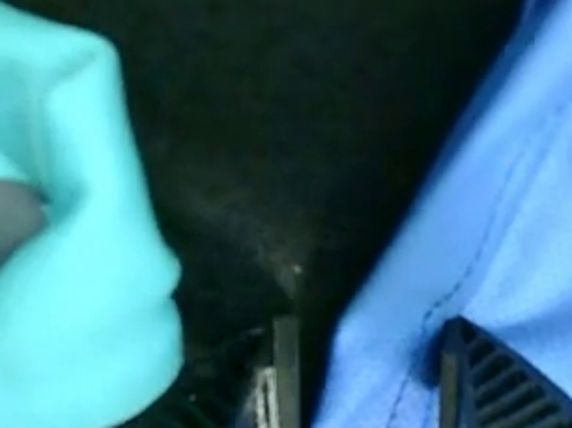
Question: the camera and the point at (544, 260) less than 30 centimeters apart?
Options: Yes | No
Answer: Yes

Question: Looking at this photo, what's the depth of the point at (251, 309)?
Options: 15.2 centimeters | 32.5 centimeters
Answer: 15.2 centimeters

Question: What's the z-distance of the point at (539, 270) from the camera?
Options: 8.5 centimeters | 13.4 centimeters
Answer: 13.4 centimeters

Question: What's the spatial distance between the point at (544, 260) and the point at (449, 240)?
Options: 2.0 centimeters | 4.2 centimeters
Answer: 2.0 centimeters

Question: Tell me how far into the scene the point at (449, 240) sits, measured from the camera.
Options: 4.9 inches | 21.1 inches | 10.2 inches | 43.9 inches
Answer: 4.9 inches

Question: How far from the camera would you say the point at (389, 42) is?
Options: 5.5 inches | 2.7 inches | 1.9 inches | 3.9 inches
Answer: 5.5 inches

